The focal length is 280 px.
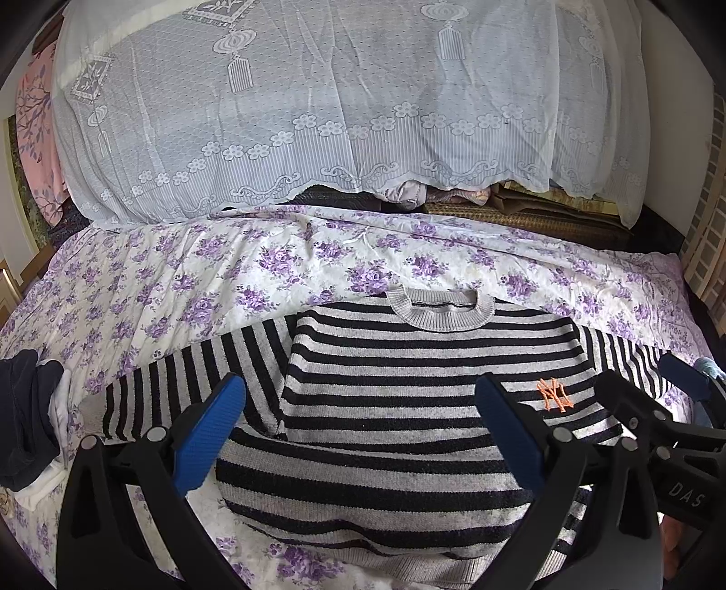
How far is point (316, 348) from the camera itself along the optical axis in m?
0.327

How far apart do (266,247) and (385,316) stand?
24.7 cm

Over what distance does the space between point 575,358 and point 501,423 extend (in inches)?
13.53

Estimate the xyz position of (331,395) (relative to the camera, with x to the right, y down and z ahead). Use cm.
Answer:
(-2.9, 10.2, 28.5)

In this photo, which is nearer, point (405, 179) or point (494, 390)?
point (494, 390)

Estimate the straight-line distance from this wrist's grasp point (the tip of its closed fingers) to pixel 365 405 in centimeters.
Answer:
16.4

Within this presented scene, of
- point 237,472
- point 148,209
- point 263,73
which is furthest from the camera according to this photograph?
point 148,209

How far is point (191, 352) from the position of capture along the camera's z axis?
299 mm

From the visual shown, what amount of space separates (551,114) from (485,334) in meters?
0.510

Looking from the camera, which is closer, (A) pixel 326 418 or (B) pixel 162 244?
(A) pixel 326 418

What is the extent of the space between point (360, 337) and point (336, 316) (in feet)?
0.150

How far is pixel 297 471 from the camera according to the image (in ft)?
0.513

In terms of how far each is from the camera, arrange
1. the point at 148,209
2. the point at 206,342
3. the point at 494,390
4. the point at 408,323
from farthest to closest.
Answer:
the point at 148,209
the point at 408,323
the point at 206,342
the point at 494,390

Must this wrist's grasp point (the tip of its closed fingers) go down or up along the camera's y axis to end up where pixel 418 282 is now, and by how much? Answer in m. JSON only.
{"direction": "up", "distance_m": 0.062}

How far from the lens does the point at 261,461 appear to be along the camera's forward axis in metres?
0.160

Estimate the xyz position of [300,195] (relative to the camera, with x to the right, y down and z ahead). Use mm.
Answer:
(-141, -249, 628)

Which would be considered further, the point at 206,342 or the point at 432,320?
the point at 432,320

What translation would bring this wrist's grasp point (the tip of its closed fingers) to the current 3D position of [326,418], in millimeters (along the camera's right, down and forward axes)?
(-33, 85, 133)

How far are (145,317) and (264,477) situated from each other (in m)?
0.354

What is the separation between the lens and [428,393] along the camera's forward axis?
0.946 ft

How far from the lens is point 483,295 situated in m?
0.402

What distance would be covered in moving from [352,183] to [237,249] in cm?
30.5

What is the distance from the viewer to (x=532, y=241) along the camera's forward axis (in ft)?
1.566

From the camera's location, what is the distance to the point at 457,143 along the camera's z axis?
501 mm

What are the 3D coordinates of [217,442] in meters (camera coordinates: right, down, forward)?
(-0.050, 0.050, 0.080)

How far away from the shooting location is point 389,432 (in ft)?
0.828

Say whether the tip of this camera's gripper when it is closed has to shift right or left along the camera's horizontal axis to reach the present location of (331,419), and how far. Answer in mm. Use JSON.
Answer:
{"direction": "left", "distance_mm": 28}
